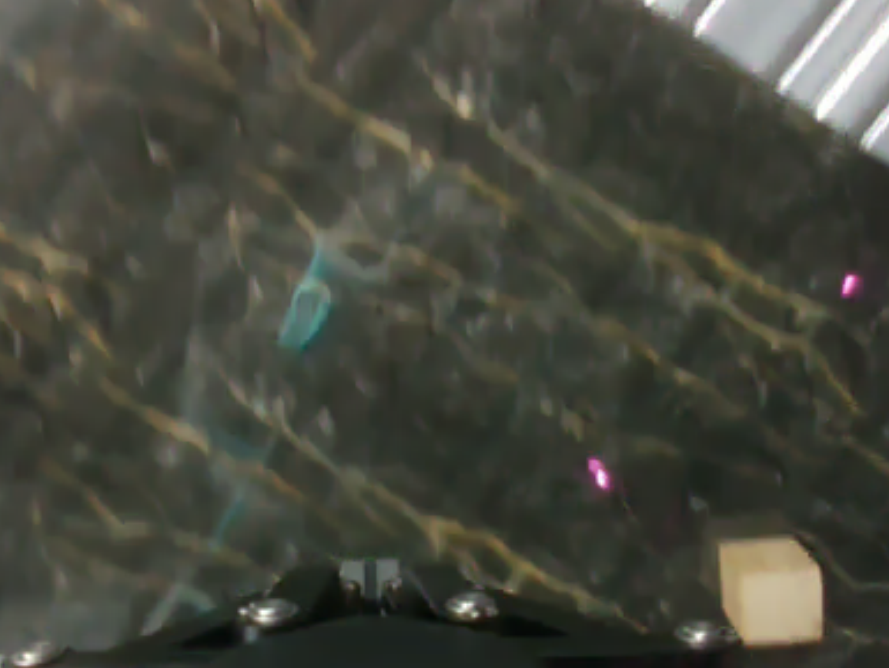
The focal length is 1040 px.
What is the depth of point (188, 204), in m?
0.373
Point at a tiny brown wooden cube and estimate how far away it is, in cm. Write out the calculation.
Pixel: (772, 585)
Endpoints: (768, 537), (775, 646)
Apparent size = √((775 - 768)² + (646 - 537)²) = 109 px
Physical size ≈ 4.0 cm
Depth = focal length · physical size / apparent size = 1040 · 4.0 / 109 = 38.2 cm
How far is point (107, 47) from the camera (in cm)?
36.0
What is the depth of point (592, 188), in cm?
36.2
